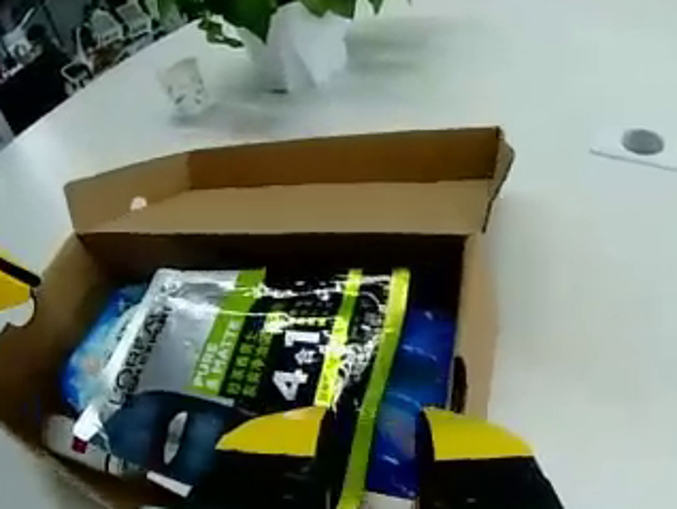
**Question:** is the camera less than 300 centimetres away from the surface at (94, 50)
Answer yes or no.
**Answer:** no

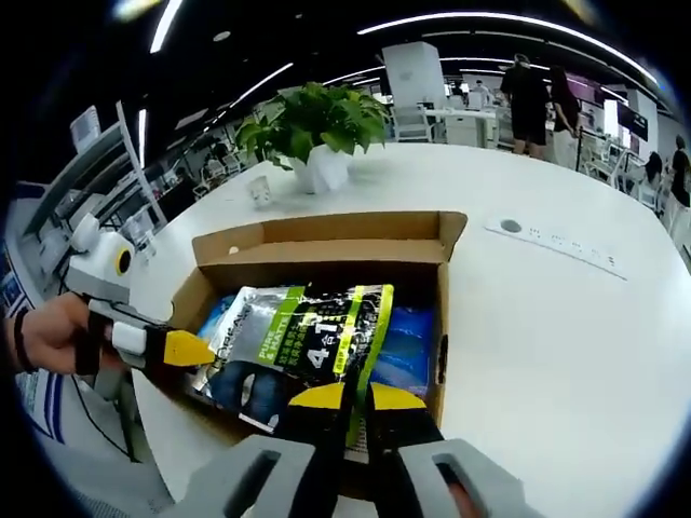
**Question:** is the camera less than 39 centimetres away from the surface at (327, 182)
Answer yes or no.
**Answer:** no

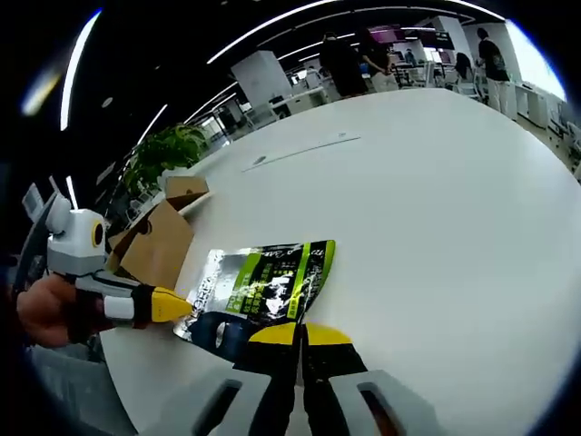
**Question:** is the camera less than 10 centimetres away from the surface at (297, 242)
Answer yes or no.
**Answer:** no

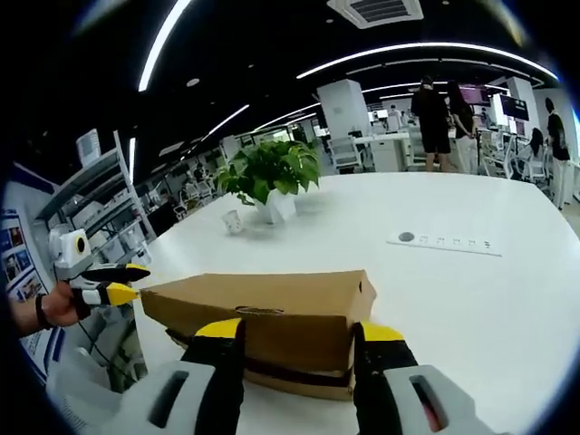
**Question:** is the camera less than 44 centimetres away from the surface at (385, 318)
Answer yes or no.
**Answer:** yes

